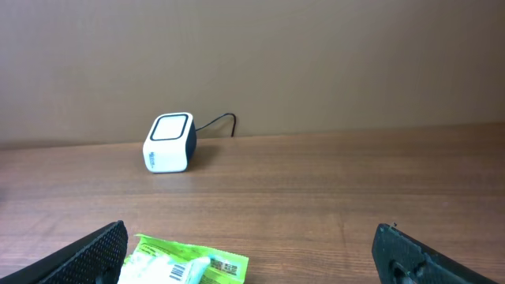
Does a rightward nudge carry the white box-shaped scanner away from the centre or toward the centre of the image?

toward the centre

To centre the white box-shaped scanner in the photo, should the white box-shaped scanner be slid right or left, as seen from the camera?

right

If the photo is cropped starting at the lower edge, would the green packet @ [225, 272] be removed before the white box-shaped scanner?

yes

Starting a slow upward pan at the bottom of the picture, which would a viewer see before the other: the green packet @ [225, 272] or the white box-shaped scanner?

the green packet

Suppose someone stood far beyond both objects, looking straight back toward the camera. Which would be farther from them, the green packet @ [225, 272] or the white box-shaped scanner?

the green packet

